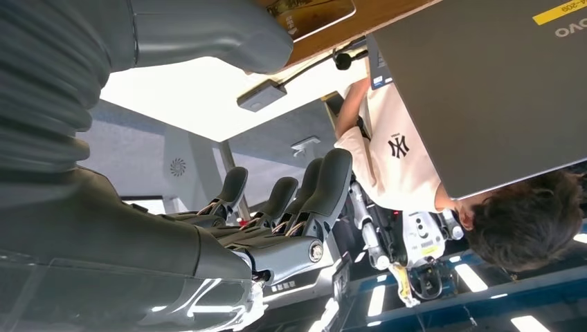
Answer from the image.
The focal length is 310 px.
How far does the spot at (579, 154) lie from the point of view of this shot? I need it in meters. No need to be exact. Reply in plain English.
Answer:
In this image, the depth of the spot at (579, 154) is roughly 0.26 m.
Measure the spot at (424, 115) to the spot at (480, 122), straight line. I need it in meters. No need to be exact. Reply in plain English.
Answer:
The straight-line distance between the spot at (424, 115) and the spot at (480, 122) is 0.05 m.
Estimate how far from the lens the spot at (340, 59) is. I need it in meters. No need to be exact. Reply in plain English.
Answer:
The camera sees the spot at (340, 59) at a depth of 0.46 m.
